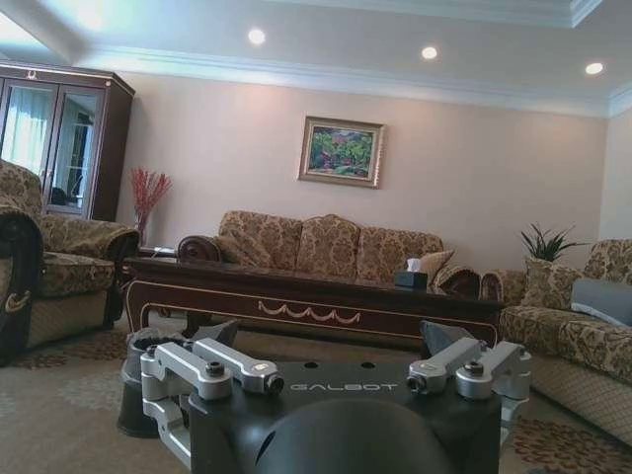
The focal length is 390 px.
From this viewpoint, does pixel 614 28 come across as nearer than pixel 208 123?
Yes

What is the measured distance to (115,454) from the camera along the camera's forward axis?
1.01 m

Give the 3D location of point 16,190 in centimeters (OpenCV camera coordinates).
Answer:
(-168.5, -28.5, 218.8)

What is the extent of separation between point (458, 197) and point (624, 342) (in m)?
2.38

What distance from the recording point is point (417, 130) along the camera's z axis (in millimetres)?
3659

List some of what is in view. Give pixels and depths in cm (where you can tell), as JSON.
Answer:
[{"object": "bin", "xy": [132, 403]}, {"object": "table", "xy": [297, 297], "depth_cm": 163.9}]

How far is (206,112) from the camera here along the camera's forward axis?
374.2 cm

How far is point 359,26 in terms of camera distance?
2999mm

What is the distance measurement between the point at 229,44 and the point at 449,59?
1.97 meters

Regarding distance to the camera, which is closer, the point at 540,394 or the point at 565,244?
the point at 540,394

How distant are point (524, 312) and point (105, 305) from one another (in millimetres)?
2343

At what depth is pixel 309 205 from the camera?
3661 millimetres

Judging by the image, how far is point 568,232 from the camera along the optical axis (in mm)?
3550

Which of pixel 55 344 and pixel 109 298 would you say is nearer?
pixel 55 344

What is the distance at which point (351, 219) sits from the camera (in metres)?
3.64

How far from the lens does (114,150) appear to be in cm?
354.7

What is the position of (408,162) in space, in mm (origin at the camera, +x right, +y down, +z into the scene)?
(924, -732, 3646)

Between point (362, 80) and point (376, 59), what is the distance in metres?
0.28
